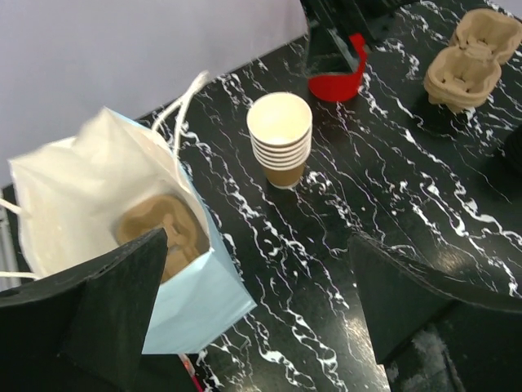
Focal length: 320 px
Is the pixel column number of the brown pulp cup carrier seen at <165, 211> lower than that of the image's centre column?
yes
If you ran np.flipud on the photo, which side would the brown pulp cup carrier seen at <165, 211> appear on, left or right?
left
